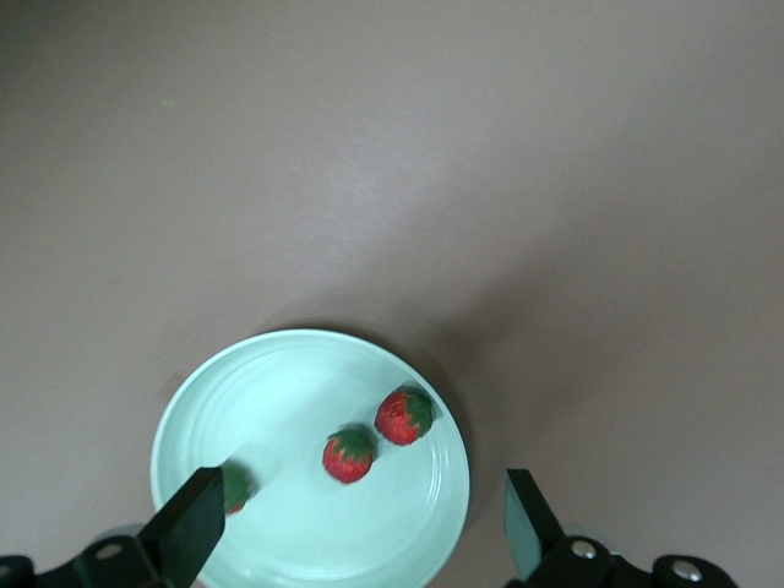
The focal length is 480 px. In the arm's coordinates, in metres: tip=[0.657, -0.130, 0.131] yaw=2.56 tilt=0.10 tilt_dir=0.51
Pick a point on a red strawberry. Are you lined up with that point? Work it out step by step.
Red strawberry: pixel (404, 417)
Going straight down, the gripper lands at: (388, 366)
Gap right in the image ≈ 0.010 m
Gap up in the image ≈ -0.026 m
Image right, in the arm's axes = (cos(yaw), sin(yaw)) = (cos(2.56), sin(2.56)) = (-0.836, 0.549)
Image up, in the arm's axes = (-sin(yaw), cos(yaw)) = (-0.549, -0.836)
Move = gap right · image right + gap up · image up = 0.010 · (-0.836, 0.549) + (-0.026) · (-0.549, -0.836) = (0.006, 0.027) m
New position = tip + move = (0.657, -0.130) + (0.006, 0.027) = (0.663, -0.103) m
Length of the move = √(0.006² + 0.027²) = 0.028 m
Lined up (within 0.02 m)? 0.028 ≥ 0.02, so no
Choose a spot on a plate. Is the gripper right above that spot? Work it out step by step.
Plate: pixel (265, 403)
Going straight down, the gripper lands at: (388, 366)
Gap right in the image ≈ -0.081 m
Gap up in the image ≈ -0.028 m
Image right, in the arm's axes = (cos(yaw), sin(yaw)) = (cos(2.56), sin(2.56)) = (-0.836, 0.549)
Image up, in the arm's axes = (-sin(yaw), cos(yaw)) = (-0.549, -0.836)
Move = gap right · image right + gap up · image up = -0.081 · (-0.836, 0.549) + (-0.028) · (-0.549, -0.836) = (0.083, -0.021) m
New position = tip + move = (0.657, -0.130) + (0.083, -0.021) = (0.740, -0.151) m
Length of the move = √(0.083² + (-0.021)²) = 0.086 m
Lined up (within 0.02 m)? 0.086 ≥ 0.02, so no
